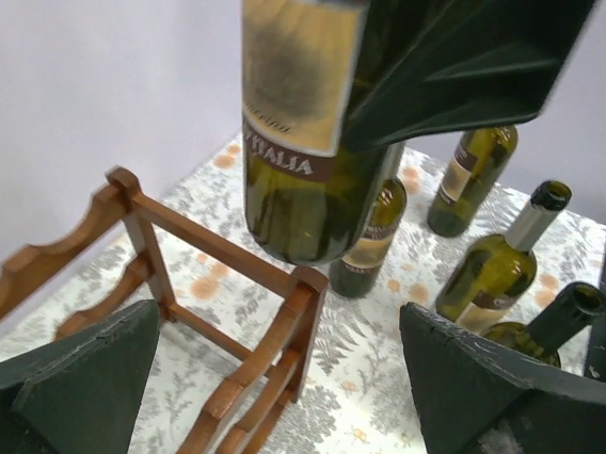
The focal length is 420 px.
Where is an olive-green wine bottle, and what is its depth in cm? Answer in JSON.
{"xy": [495, 273], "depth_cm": 43.2}
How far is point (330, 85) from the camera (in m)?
0.148
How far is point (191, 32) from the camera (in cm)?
61.6
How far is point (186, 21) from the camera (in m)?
0.596
